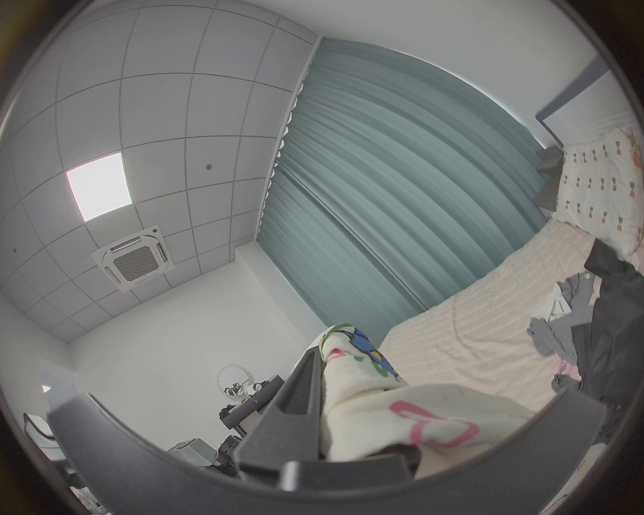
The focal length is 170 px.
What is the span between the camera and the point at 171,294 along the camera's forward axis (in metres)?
2.376

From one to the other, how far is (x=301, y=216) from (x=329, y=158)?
0.836 m

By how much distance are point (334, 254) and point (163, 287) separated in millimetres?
2867

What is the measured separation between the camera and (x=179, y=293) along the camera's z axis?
246.1cm

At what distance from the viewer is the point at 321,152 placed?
1.696m

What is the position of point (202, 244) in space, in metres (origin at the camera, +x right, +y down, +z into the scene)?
(-1.858, -0.200, 2.378)

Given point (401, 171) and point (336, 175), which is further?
point (336, 175)

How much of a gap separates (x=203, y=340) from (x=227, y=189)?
2272mm

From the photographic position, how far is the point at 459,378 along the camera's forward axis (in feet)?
1.609

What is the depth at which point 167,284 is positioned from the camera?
2.304 meters

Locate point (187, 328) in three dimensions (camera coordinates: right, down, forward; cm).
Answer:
(-212.0, 112.5, 221.3)

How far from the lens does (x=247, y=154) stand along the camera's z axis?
184.0 cm

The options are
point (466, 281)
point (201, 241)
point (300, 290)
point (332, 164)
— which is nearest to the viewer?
point (466, 281)

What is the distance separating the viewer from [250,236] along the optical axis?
3167 millimetres

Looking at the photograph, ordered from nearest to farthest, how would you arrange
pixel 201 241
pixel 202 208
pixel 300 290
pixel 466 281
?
pixel 466 281 → pixel 202 208 → pixel 201 241 → pixel 300 290

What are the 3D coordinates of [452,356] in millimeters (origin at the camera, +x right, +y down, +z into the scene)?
(623, 468, 631)

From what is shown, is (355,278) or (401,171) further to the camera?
(355,278)

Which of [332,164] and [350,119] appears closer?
[350,119]

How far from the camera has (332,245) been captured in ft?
6.835

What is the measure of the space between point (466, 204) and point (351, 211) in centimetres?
105.4

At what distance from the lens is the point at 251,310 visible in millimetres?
2822

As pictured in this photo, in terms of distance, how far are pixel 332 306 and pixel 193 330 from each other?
7.394ft

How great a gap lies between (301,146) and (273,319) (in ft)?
8.816
